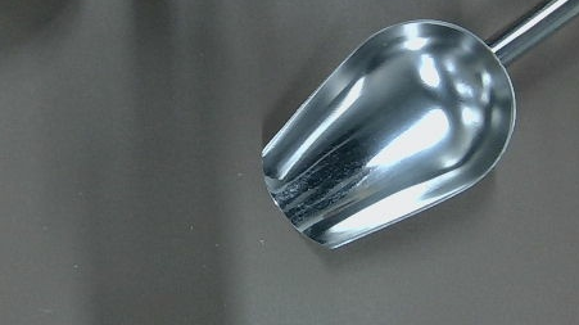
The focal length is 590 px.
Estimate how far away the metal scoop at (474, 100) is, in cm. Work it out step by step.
True size ≈ 7.9 cm
Endpoints: (435, 21), (501, 154)
Size in pixels = √((501 − 435)² + (154 − 21)²) = 148 px
Distance = focal length × true size / size in pixels = 590 × 7.9 / 148 = 31.5 cm
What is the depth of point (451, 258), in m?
0.352
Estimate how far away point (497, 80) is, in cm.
31.7
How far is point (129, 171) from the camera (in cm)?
36.3
